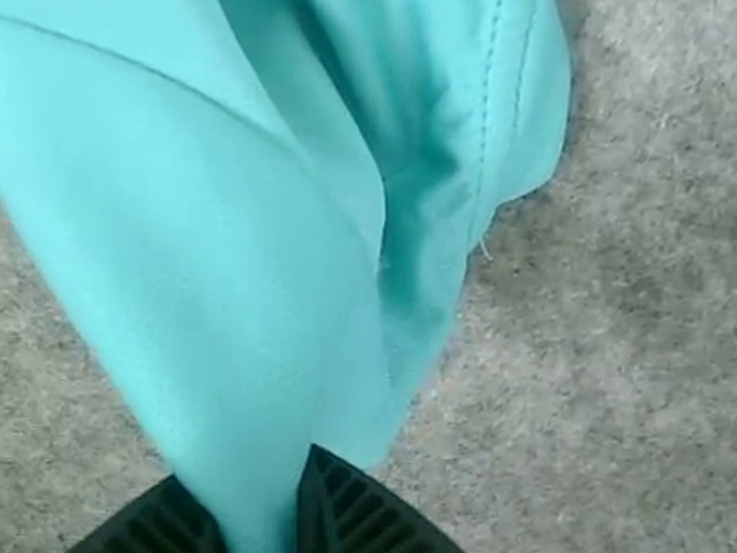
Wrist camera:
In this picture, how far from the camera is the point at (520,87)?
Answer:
Its depth is about 17.0 cm.
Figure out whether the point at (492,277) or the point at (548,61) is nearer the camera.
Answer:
The point at (548,61) is in front.
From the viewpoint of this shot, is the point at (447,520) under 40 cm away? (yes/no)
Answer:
Yes
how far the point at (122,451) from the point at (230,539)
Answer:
Around 11.4 cm.
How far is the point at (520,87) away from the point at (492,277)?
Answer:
Approximately 5.1 cm.
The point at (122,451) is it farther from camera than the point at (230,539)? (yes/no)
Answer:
Yes
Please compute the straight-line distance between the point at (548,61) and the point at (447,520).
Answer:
That's roughly 13.2 cm.
